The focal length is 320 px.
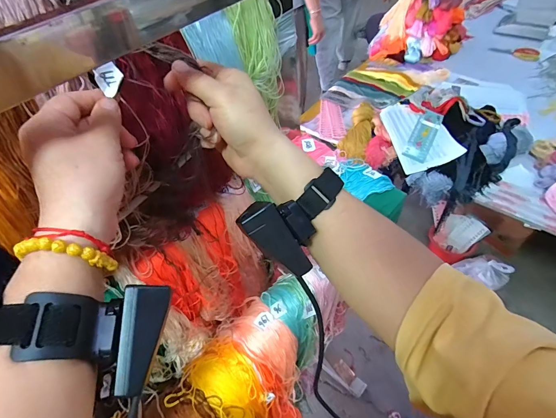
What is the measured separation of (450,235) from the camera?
160.8cm

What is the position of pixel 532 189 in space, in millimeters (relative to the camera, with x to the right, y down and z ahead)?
(882, -66, 1115)

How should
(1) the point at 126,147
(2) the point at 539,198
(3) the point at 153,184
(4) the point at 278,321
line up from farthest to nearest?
(2) the point at 539,198 → (4) the point at 278,321 → (3) the point at 153,184 → (1) the point at 126,147

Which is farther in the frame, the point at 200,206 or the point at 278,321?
the point at 200,206

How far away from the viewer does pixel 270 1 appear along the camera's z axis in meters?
0.354

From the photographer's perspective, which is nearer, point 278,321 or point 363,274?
point 363,274

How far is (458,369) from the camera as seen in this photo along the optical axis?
8.35 inches

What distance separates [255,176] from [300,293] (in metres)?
0.173

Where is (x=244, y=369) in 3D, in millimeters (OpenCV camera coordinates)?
(-36, 174, 348)

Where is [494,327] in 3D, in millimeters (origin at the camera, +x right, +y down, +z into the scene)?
(150, 82, 221)

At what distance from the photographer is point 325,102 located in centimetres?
156.7

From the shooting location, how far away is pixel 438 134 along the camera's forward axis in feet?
4.255

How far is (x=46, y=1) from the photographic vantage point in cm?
22.6

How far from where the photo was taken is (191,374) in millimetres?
348

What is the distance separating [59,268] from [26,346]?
4.3 centimetres

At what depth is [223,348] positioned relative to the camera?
0.365 m

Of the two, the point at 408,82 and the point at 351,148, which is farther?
the point at 408,82

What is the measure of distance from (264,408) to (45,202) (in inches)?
13.47

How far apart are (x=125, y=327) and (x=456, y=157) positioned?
1.245 metres

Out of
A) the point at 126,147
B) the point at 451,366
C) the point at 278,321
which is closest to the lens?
the point at 451,366

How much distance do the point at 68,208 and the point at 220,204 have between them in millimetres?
268

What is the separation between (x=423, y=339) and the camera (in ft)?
0.796

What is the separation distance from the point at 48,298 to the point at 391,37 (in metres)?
2.103
